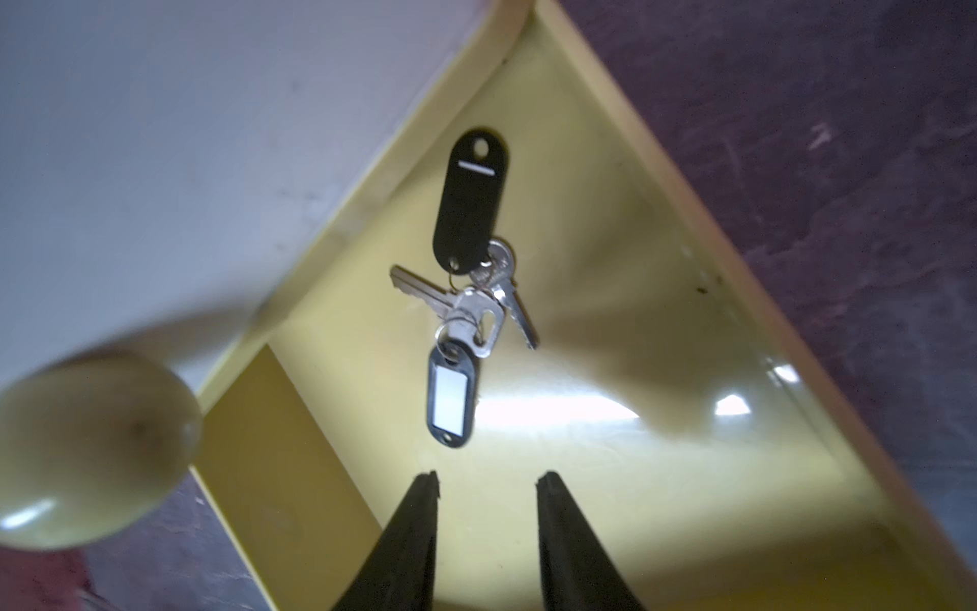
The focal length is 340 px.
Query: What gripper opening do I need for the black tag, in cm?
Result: That'd be about 2.3 cm.
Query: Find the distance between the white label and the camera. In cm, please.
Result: Maybe 15.2 cm.
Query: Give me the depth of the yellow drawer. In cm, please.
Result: Close to 12.9 cm.
